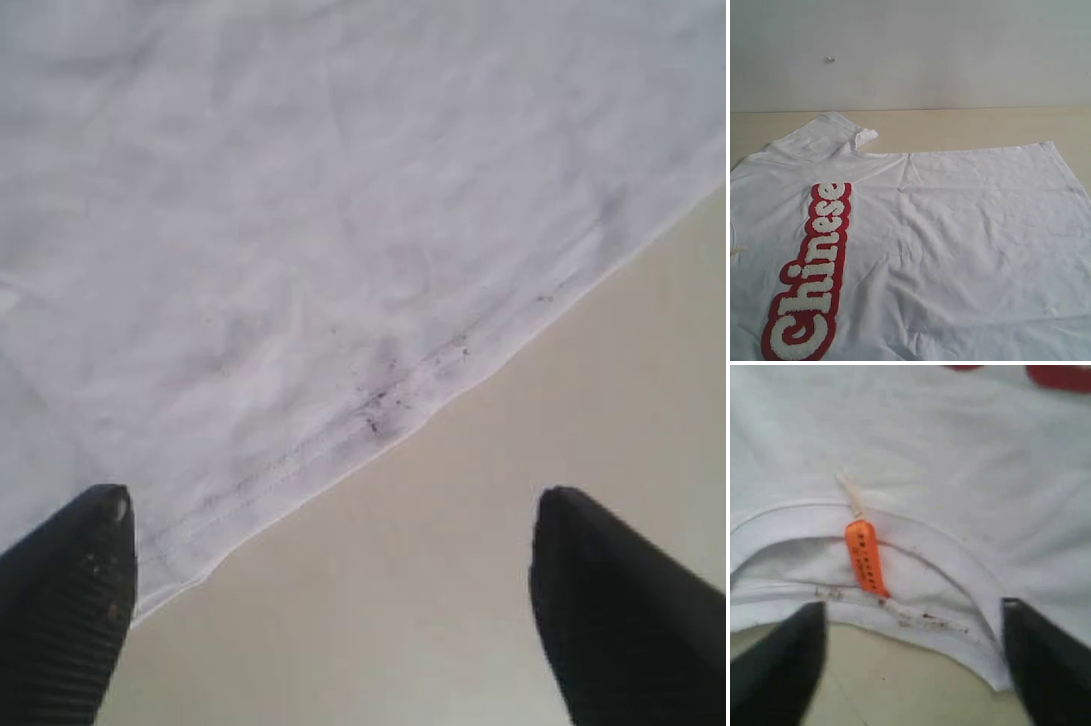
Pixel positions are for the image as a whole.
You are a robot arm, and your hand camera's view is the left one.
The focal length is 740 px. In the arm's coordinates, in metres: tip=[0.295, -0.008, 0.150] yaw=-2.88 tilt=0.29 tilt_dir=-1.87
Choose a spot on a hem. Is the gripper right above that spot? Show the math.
Hem: pixel (381, 400)
Going straight down, the gripper lands at: (253, 367)
Offset right in the image ≈ 0.050 m
Offset up in the image ≈ -0.013 m
Image right, in the arm's axes = (cos(yaw), sin(yaw)) = (cos(-2.88), sin(-2.88)) = (-0.966, -0.259)
Image up, in the arm's axes = (-sin(yaw), cos(yaw)) = (0.259, -0.966)
Move = offset right · image right + offset up · image up = 0.050 · (-0.966, -0.259) + (-0.013) · (0.259, -0.966) = (-0.052, 0.000) m
Goal = tip + move = (0.295, -0.008) + (-0.052, 0.000) = (0.243, -0.008) m
Distance to move = √((-0.052)² + 0.000²) = 0.052 m
Lined up (within 0.02 m)? 0.052 ≥ 0.02, so no
